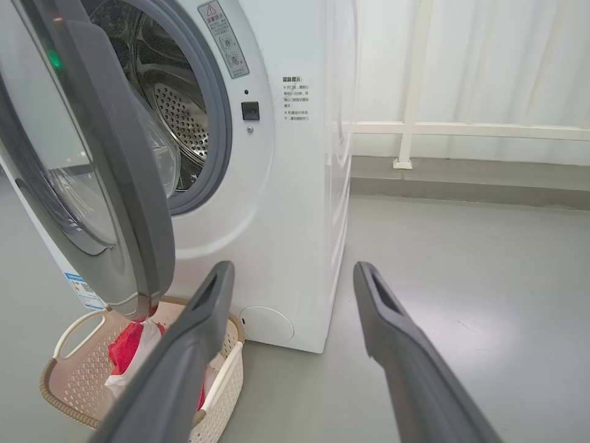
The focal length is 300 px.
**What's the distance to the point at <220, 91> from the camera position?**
16 inches

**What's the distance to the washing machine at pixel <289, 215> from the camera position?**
17 inches

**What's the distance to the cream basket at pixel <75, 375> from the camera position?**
19 inches

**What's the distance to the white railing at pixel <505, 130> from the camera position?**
47 inches

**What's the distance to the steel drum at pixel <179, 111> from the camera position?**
32 inches

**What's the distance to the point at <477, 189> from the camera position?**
46 inches

